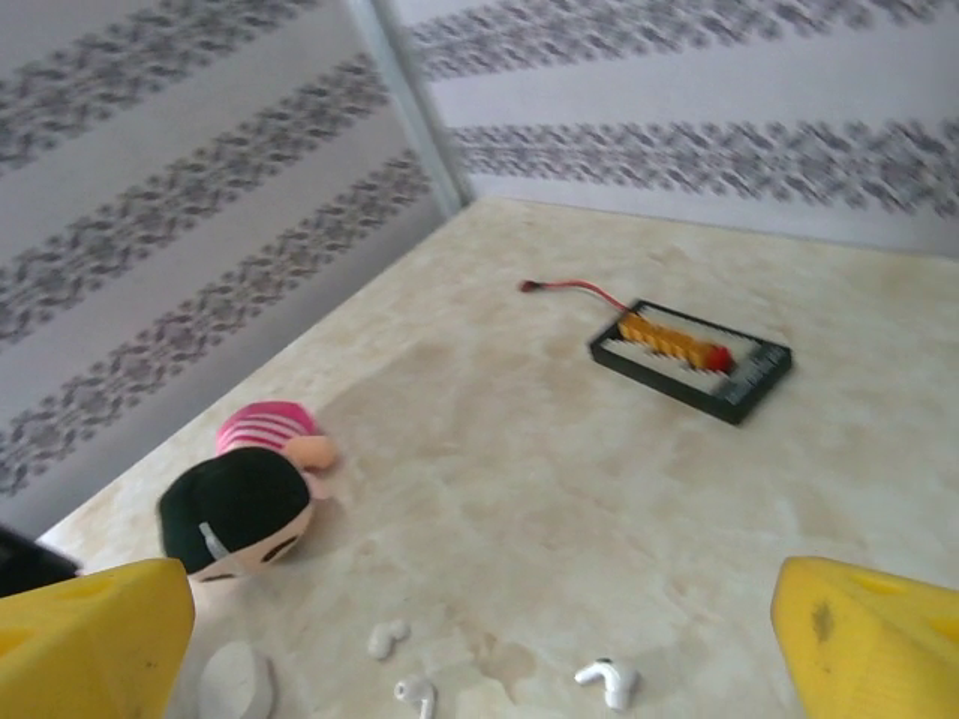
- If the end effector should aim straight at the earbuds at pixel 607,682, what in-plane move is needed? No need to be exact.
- Right by 7 centimeters / down by 21 centimeters
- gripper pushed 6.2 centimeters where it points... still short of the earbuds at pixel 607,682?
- Yes
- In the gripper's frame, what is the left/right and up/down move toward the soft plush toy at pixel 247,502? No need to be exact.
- Left by 17 centimeters / down by 20 centimeters
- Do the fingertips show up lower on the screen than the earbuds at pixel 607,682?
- No
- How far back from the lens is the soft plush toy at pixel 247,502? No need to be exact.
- 42 centimeters
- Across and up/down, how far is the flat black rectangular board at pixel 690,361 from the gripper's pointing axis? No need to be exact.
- Right by 16 centimeters / down by 11 centimeters
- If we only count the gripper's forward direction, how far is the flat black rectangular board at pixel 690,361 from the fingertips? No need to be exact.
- 32 centimeters
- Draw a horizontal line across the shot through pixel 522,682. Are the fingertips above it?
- Yes
